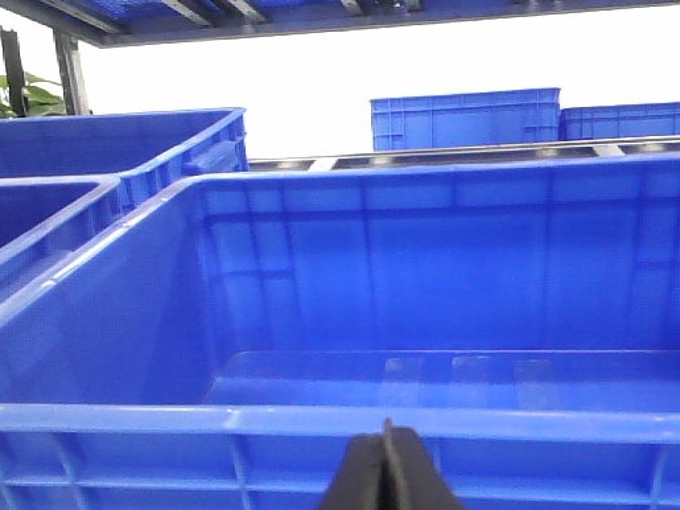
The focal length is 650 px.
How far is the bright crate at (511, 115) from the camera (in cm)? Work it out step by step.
Actual size ~ 42.2 cm
Edges: (372, 125), (559, 114)
Size in pixels = sqrt((559 - 372)**2 + (125 - 114)**2) = 187 px
Distance = focal length * actual size / size in pixels = 650 * 42.2 / 187 = 146.7 cm
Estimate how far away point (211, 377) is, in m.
0.534
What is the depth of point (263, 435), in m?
0.221
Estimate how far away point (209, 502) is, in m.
0.238
